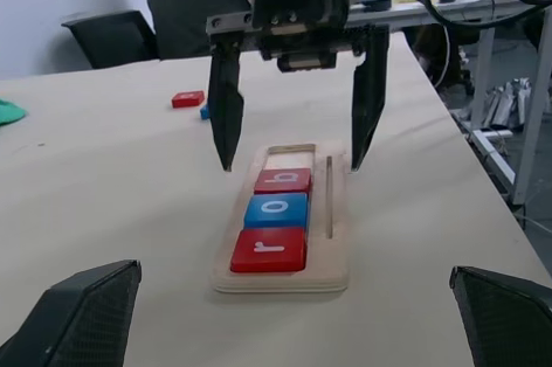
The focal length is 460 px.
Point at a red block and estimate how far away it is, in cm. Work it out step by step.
Position in the image: (264, 250)
Edge pixels: (234, 250), (305, 250)
Size in pixels = 305 − 234 = 71 px
Physical size ≈ 3.2 cm
Distance = focal length × physical size ÷ size in pixels = 460 × 3.2 ÷ 71 = 20.7 cm
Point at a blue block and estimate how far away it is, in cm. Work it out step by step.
Position in the image: (282, 209)
Edge pixels: (247, 211), (306, 210)
Size in pixels = √((306 − 247)² + (211 − 210)²) = 59 px
Physical size ≈ 3.0 cm
Distance = focal length × physical size ÷ size in pixels = 460 × 3.0 ÷ 59 = 23.4 cm
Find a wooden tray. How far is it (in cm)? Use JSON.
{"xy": [324, 274], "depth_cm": 19.1}
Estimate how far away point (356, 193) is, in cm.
26.2
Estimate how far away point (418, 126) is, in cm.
35.2
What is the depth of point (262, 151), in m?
0.307
